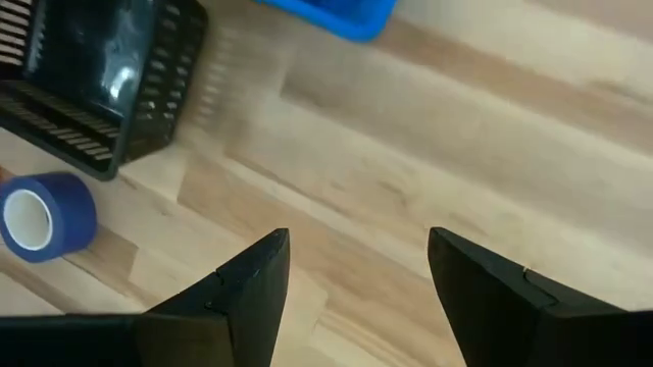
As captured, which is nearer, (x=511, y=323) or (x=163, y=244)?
(x=511, y=323)

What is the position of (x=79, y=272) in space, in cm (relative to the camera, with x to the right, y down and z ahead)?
(-19.4, 6.7, 25.0)

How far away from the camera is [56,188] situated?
222mm

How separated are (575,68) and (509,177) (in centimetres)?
5.7

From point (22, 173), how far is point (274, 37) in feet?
0.74

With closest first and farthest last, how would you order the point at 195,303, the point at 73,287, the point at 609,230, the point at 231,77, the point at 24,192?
the point at 195,303, the point at 609,230, the point at 231,77, the point at 24,192, the point at 73,287

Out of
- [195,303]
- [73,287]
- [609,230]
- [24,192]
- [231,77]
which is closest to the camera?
[195,303]

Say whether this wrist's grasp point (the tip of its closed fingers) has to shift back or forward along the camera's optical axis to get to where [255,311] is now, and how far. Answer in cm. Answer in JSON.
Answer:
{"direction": "back", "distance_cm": 3.7}

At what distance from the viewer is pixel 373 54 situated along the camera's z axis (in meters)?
0.17

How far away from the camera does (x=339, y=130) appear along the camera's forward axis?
184 millimetres

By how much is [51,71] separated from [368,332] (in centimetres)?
27.1

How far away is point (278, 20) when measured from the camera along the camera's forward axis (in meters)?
0.18

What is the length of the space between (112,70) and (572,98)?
26.4cm

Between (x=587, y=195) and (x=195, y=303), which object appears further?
(x=587, y=195)

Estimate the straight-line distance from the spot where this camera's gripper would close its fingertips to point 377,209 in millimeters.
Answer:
77

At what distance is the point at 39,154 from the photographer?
0.800 feet

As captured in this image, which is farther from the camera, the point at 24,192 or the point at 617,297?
the point at 24,192

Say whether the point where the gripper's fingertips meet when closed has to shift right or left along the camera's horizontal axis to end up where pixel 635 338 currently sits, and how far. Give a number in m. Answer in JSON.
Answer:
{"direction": "right", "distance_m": 0.028}

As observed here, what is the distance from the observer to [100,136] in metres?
0.20

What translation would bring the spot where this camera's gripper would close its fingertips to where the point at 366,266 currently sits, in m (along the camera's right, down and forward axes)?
(0.009, 0.029, 0.081)

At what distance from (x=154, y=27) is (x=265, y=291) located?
0.13 m

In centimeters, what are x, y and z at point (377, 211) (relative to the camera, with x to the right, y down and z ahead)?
(2.5, 1.5, 18.5)

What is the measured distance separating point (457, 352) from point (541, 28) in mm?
171

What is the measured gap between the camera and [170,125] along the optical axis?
0.636 ft

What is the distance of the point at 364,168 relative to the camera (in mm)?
184

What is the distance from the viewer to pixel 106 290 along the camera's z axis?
245 millimetres

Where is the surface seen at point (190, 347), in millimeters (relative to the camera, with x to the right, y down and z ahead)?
(-20, 22, 45)
